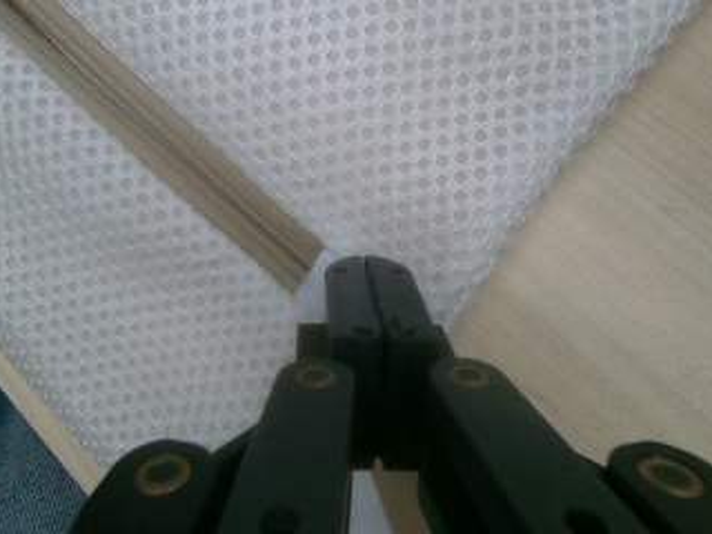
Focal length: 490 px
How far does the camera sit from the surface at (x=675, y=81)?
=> 0.108 m
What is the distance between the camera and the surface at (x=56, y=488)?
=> 0.146 m
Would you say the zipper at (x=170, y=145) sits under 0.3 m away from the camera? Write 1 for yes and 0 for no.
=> 1
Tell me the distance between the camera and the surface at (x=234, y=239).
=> 0.108 m
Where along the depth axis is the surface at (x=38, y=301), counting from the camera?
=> 0.115 m
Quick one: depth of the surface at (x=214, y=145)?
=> 0.114 m
